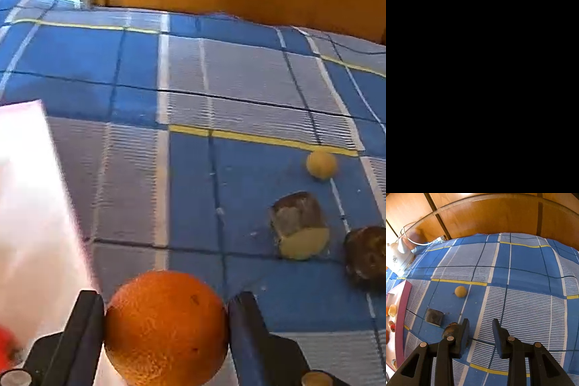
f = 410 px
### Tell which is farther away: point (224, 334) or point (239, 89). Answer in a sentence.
Out of point (224, 334) and point (239, 89), the one further from the camera is point (239, 89).

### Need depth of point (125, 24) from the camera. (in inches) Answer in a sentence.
The camera is separated from point (125, 24) by 16.5 inches.

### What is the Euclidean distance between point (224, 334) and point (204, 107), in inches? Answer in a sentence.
The real-world distance between point (224, 334) and point (204, 107) is approximately 10.0 inches.

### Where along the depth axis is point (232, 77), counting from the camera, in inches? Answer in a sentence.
The distance between the lens and point (232, 77) is 14.9 inches.

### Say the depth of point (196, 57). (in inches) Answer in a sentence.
The depth of point (196, 57) is 15.5 inches.

